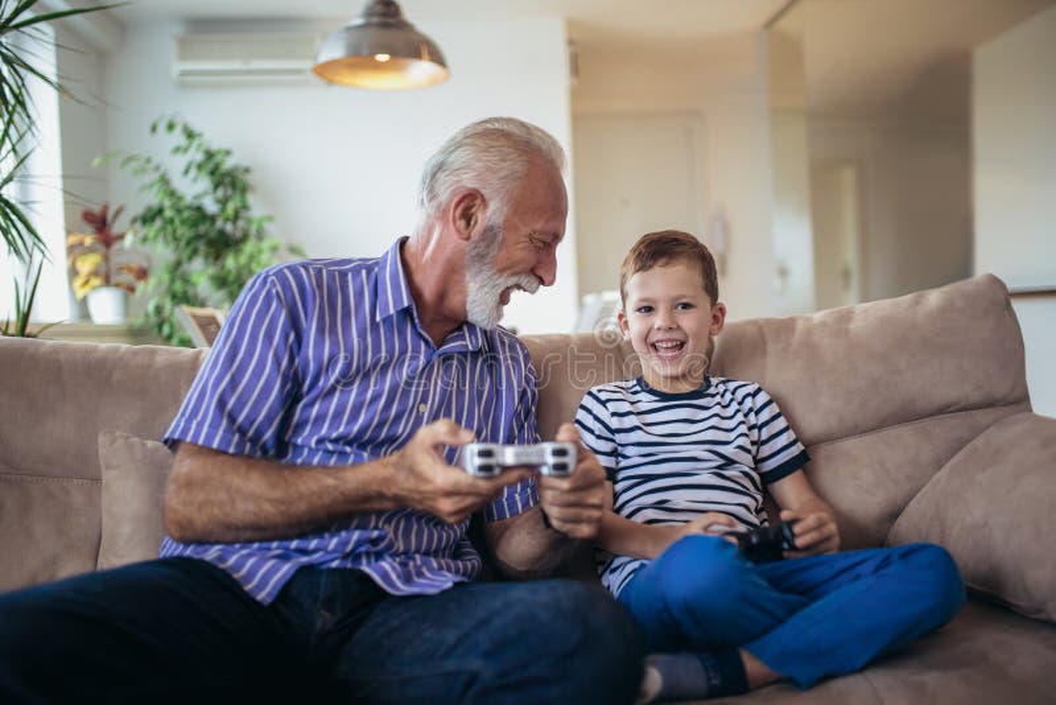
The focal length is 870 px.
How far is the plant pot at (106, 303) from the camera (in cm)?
425.4
